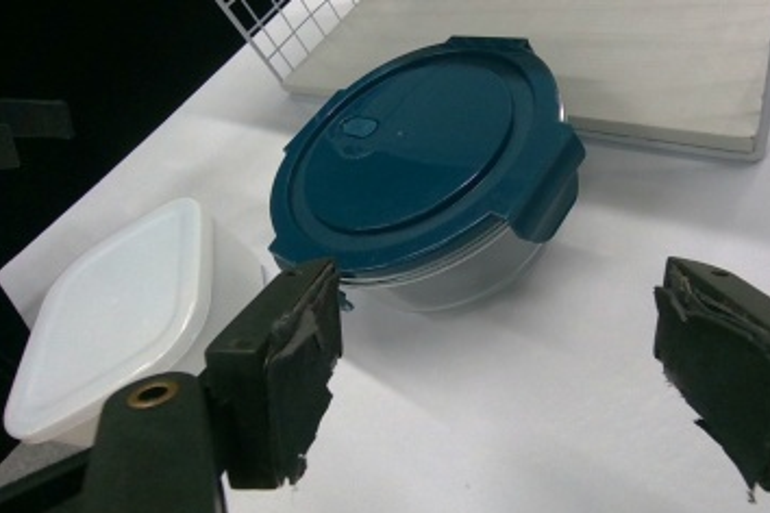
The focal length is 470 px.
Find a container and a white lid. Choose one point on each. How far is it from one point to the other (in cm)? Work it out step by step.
Container: at (425, 185), depth ≈ 19.5 cm
White lid: at (125, 309), depth ≈ 23.9 cm
Offset in the image plane ≈ 16.6 cm
Depth offset = 23.9 - 19.5 = 4.4 cm
Straight-line distance = √(offset in the image plane² + depth offset²) = √(16.6² + 4.4²) = 17.2 cm
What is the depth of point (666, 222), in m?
0.23
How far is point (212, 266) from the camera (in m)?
0.24
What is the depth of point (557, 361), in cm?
20.7
